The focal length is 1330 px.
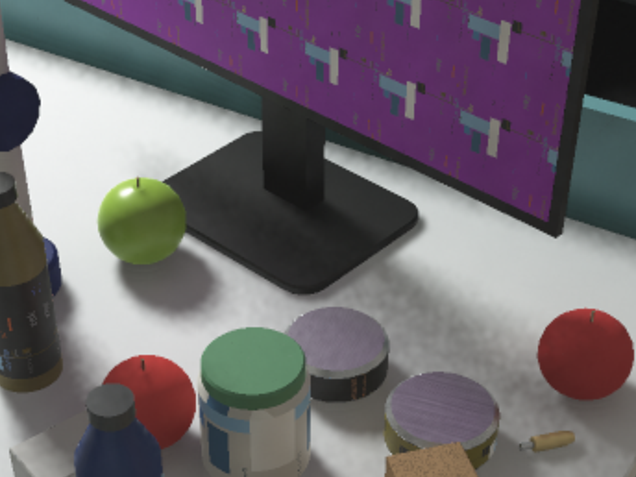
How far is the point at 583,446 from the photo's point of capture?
1015 millimetres

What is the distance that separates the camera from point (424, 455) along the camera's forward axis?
0.914 metres

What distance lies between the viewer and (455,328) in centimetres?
112.3

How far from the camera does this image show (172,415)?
0.969 m

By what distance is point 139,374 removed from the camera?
0.974 metres
